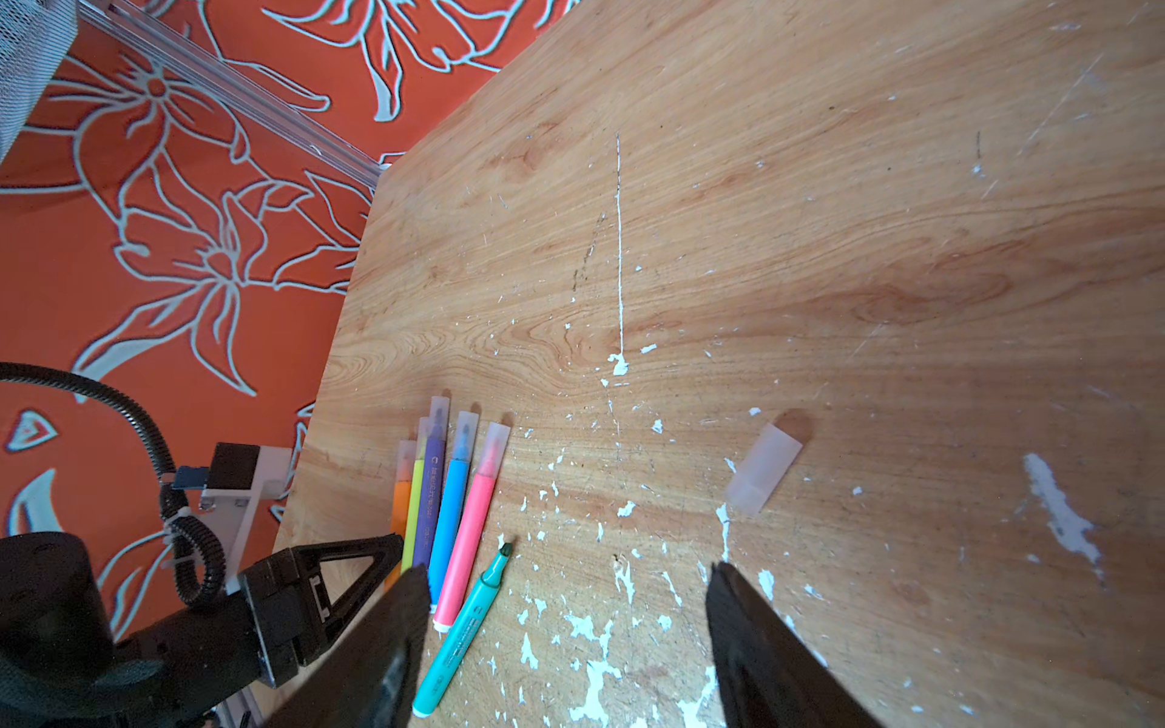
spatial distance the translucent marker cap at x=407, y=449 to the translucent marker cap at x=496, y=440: 0.12 metres
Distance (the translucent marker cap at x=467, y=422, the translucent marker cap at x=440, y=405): 0.05 metres
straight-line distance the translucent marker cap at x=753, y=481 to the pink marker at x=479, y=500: 0.19 metres
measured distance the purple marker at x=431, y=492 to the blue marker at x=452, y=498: 0.04 metres
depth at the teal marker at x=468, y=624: 0.26 metres
